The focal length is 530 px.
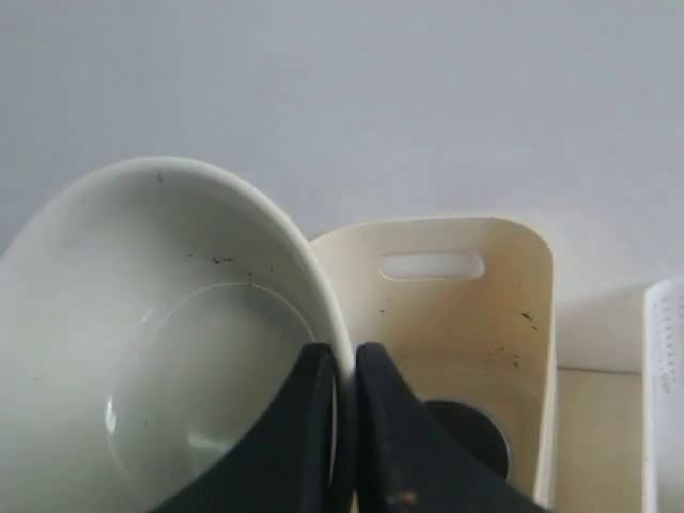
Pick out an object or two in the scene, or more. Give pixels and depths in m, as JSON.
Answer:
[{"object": "pale bowl", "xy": [161, 353], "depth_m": 0.160}]

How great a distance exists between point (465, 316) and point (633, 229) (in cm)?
12.7

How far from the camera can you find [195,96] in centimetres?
35.5

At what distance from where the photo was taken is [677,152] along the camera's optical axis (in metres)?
0.271

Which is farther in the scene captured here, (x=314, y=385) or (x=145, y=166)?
(x=145, y=166)

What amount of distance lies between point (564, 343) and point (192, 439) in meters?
0.304

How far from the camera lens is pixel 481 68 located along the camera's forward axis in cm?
27.8

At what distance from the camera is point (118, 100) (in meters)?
0.381

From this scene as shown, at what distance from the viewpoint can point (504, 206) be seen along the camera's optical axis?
0.326 m

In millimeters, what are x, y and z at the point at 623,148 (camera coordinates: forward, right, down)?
(279, 149, -46)

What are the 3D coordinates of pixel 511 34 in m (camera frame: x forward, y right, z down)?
(0.262, 0.085, -0.099)

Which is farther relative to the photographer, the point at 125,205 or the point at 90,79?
the point at 90,79

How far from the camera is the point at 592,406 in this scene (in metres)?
0.356

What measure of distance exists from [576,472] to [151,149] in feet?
1.193

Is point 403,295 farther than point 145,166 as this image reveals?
Yes

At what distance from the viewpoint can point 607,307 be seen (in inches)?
13.61

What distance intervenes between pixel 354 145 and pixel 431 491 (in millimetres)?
285

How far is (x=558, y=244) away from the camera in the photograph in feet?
1.082
